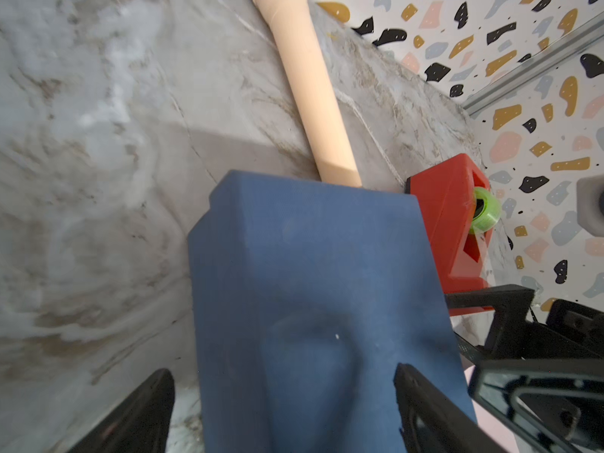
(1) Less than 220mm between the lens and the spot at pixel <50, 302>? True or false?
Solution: true
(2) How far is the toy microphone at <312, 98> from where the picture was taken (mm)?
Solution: 217mm
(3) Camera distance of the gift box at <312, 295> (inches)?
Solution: 3.9in
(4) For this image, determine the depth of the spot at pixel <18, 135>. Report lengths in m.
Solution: 0.113m
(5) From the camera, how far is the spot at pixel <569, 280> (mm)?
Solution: 515mm
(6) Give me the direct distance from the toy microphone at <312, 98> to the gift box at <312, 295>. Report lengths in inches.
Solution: 6.8in
